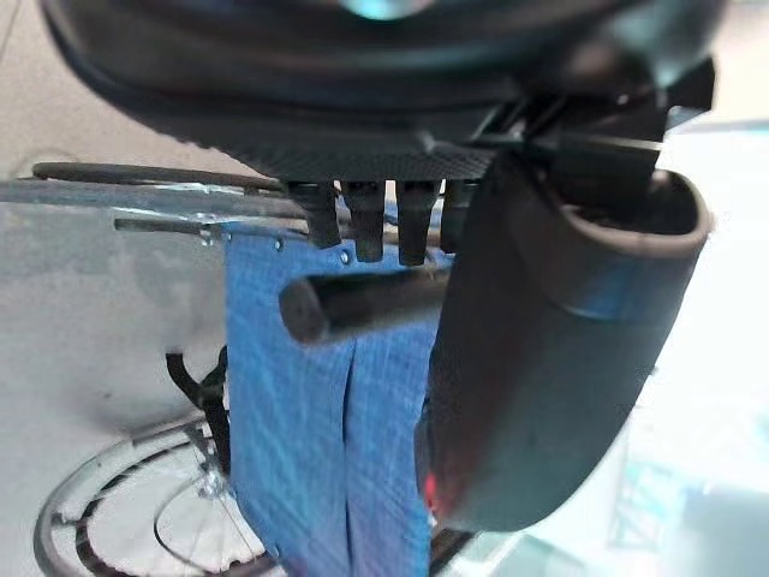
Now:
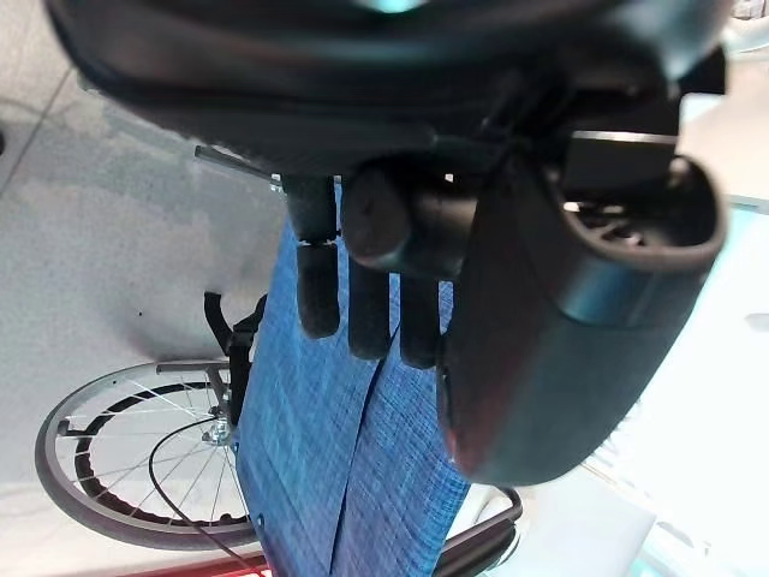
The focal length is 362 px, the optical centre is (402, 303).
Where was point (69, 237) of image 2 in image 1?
[12, 343]
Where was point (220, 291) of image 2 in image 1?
[180, 350]
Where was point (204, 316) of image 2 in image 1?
[170, 379]
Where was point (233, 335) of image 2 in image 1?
[203, 391]
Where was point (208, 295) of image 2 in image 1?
[169, 356]
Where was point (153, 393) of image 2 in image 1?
[139, 466]
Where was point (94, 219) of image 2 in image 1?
[32, 318]
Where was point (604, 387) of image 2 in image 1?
on the gripper
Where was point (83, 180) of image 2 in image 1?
[10, 284]
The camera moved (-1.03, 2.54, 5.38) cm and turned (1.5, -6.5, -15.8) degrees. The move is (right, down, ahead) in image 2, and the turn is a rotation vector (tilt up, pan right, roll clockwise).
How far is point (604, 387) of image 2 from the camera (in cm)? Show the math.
In image 1: it moves with the camera, so can't triangulate
Estimated depth ≈ 5.2 cm
